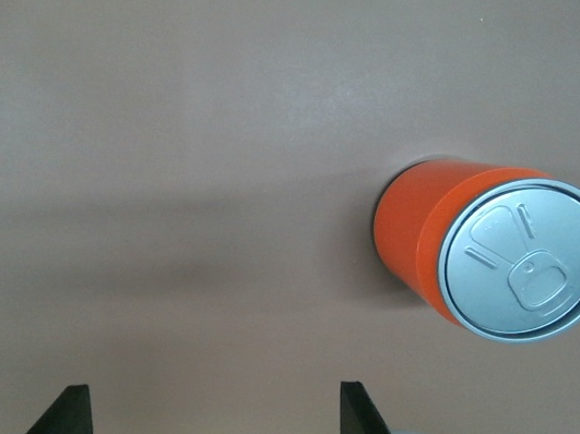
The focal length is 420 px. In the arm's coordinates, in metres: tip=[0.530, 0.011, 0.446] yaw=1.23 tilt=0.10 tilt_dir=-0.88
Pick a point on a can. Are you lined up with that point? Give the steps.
Can: at (487, 239)
Going straight down, the gripper lands at: (250, 212)
Offset right in the picture ≈ 0.233 m
Offset up in the picture ≈ 0.002 m
Picture right, in the arm's axes = (cos(yaw), sin(yaw)) = (cos(1.23), sin(1.23)) = (0.334, 0.942)
Picture up, in the arm's axes = (-sin(yaw), cos(yaw)) = (-0.942, 0.334)
Move = offset right · picture right + offset up · picture up = 0.233 · (0.334, 0.942) + 0.002 · (-0.942, 0.334) = (0.076, 0.220) m
Goal = tip + move = (0.530, 0.011) + (0.076, 0.220) = (0.606, 0.231) m
Length of the move = √(0.076² + 0.220²) = 0.233 m
Lined up (within 0.02 m)? 0.233 ≥ 0.02, so no
